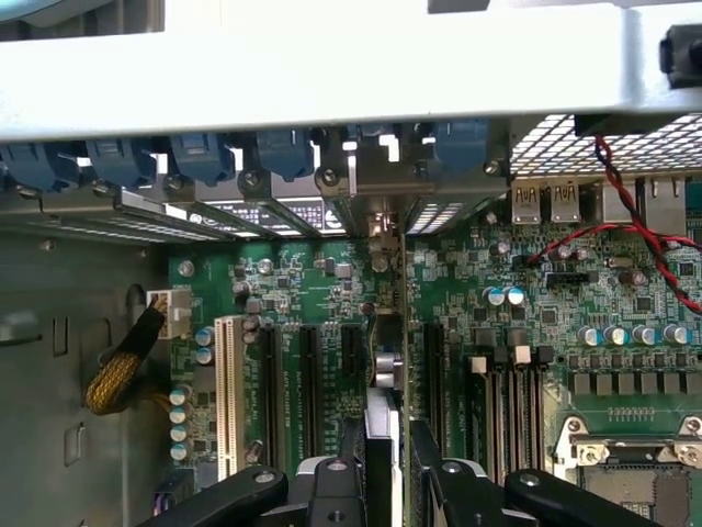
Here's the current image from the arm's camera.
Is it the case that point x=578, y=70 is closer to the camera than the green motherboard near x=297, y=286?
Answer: yes
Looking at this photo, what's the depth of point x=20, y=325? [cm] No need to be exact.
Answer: 14 cm
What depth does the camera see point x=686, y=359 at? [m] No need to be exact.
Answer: 0.21 m
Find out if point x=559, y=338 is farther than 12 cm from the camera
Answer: yes
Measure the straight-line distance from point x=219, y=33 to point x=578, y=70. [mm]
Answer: 57 mm
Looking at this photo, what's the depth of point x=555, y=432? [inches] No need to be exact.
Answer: 8 in
